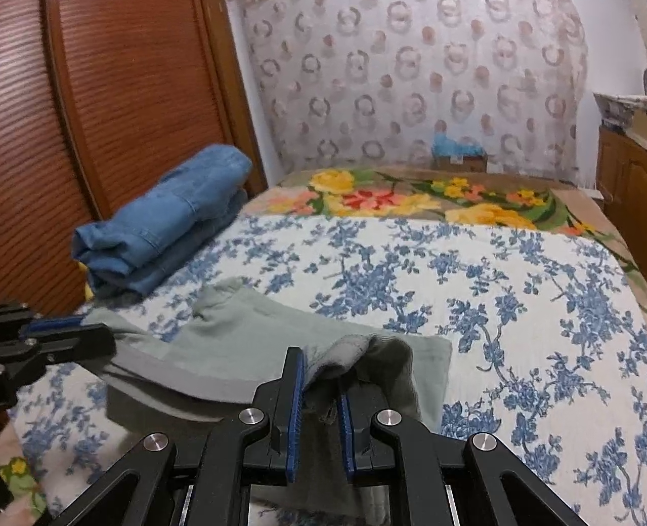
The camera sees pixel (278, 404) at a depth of 83 millimetres.
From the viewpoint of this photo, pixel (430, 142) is 1831 millimetres away.
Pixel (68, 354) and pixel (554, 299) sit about 352 millimetres from each other.
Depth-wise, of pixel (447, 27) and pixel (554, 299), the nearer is pixel (554, 299).
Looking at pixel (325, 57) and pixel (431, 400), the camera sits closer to pixel (431, 400).
